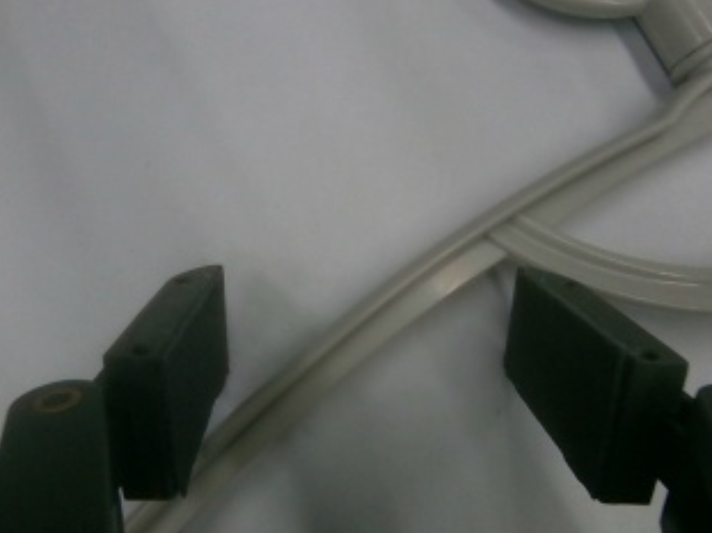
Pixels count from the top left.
If I'm looking through this camera, how far away is the spot at pixel [710, 94]?
=> 113 mm.
I need to know which of the spot at pixel [568, 508] and the spot at pixel [594, 412] is farther from the camera.
=> The spot at pixel [568, 508].
Need the farther of the spot at pixel [582, 399] and the spot at pixel [390, 433] from the camera.
=> The spot at pixel [390, 433].
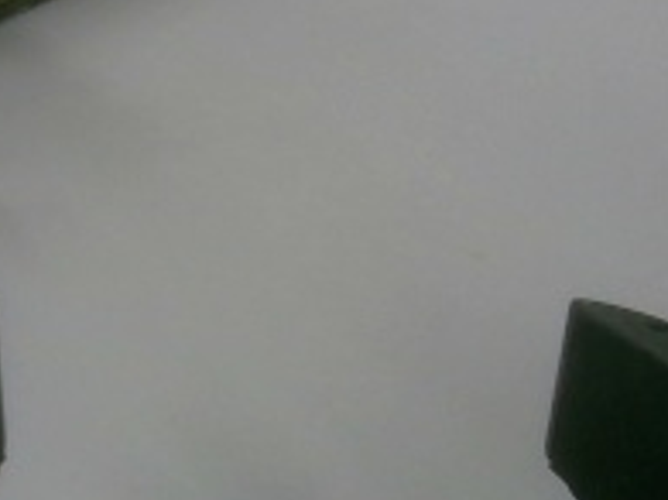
If I'm looking through this camera, how far away is the spot at pixel [590, 460]?
=> 94 mm.
Need the farther of the spot at pixel [73, 190] and the spot at pixel [381, 70] from the camera.
=> The spot at pixel [381, 70].
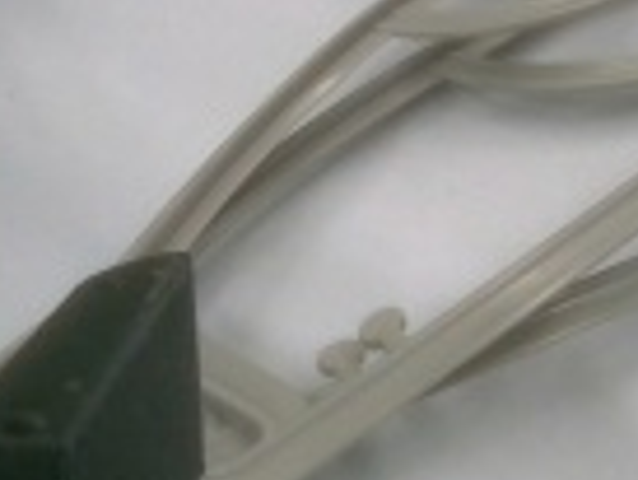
If I'm looking through this camera, how far away is the spot at pixel [146, 95]?
=> 290 mm.
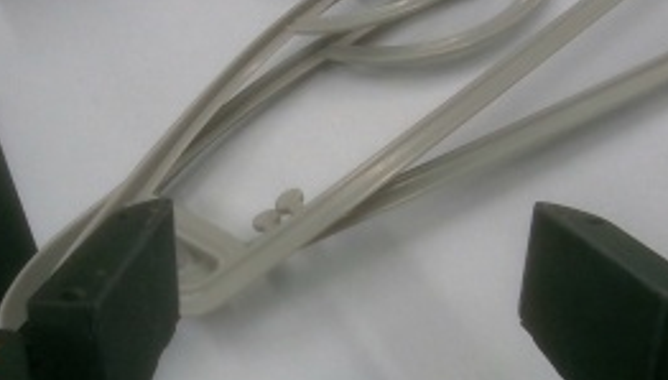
If I'm looking through this camera, how far away is the spot at pixel [19, 187]?
=> 240 mm.
